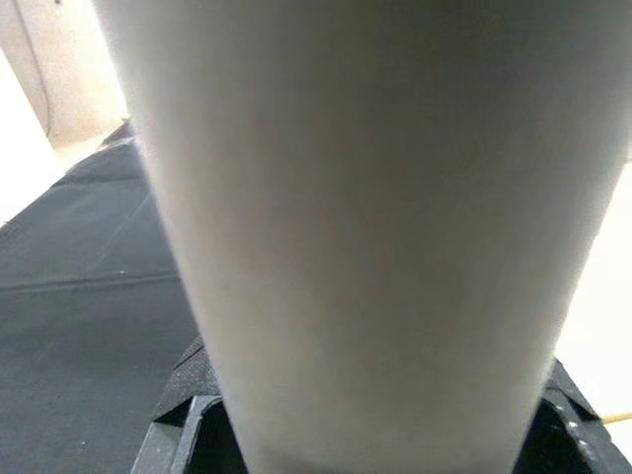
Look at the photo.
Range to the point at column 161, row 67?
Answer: It's about 3.7 cm away.
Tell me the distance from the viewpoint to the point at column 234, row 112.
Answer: I'd say 3.6 cm.
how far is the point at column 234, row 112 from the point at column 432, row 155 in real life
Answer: They're about 1.8 cm apart.
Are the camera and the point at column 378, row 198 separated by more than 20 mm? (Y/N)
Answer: Y
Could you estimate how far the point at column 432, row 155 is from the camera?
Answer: Depth: 3.6 cm.
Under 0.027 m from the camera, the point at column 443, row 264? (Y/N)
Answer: N
